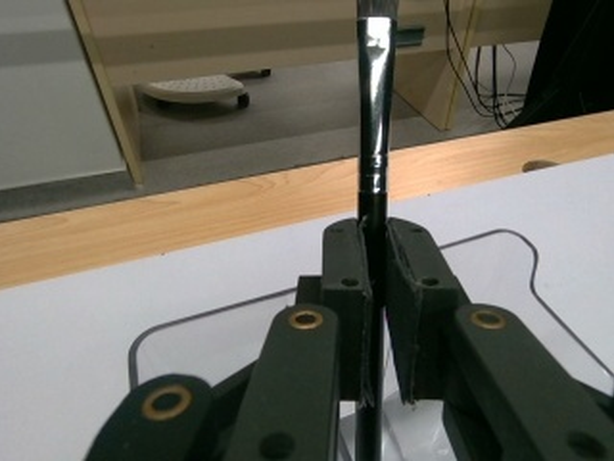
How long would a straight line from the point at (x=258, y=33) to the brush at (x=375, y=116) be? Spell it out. forty-nine inches
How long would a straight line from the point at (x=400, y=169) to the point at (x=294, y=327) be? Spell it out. thirteen inches
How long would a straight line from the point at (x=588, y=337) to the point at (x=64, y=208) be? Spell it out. fifty-four inches
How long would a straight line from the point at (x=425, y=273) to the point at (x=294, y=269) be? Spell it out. seven inches
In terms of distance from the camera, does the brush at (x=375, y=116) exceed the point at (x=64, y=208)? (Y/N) N
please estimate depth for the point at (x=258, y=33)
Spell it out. forty-seven inches
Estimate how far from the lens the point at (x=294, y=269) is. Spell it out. ten inches
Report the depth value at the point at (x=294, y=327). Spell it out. three inches
